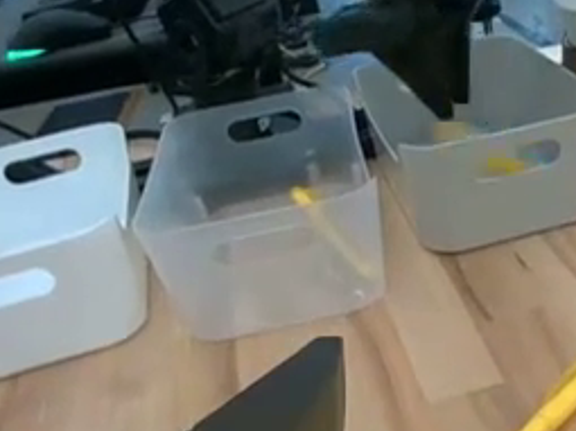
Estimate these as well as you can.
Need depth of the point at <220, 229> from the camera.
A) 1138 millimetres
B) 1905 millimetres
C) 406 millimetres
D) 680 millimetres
C) 406 millimetres
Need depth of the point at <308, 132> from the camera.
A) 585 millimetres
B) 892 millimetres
A) 585 millimetres
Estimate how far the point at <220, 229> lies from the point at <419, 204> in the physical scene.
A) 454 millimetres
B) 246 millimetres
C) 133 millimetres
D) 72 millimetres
C) 133 millimetres
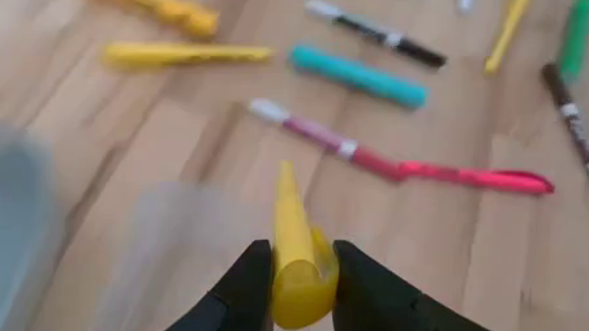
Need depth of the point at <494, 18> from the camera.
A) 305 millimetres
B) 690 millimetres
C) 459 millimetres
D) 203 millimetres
C) 459 millimetres
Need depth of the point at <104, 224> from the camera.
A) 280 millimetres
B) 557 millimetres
A) 280 millimetres
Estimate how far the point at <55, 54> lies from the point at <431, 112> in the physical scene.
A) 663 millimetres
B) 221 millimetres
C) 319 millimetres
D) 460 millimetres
C) 319 millimetres
